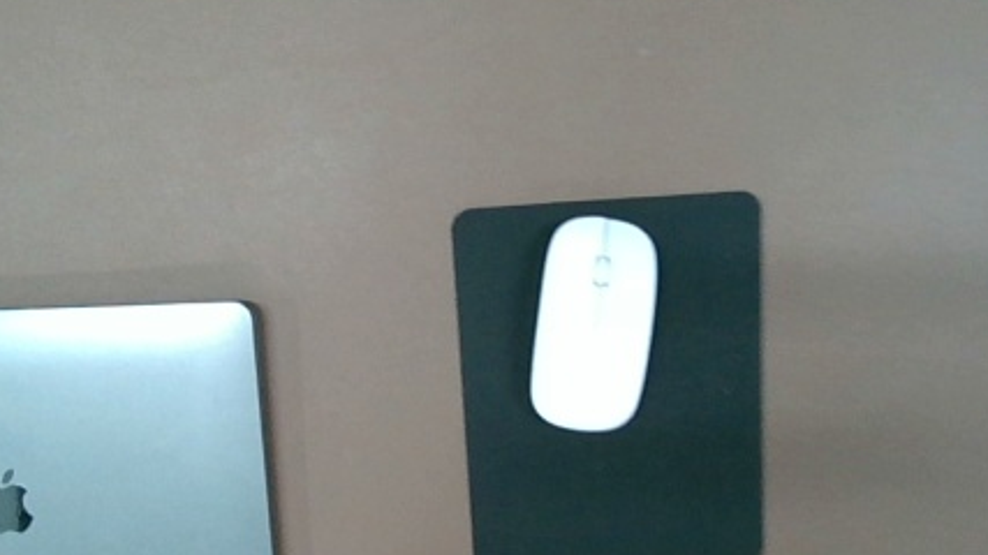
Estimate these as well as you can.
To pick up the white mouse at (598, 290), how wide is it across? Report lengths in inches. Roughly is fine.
I'd put it at 2 in.

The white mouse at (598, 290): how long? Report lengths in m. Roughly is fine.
0.11 m.

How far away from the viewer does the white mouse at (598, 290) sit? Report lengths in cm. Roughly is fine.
I'd estimate 46 cm.

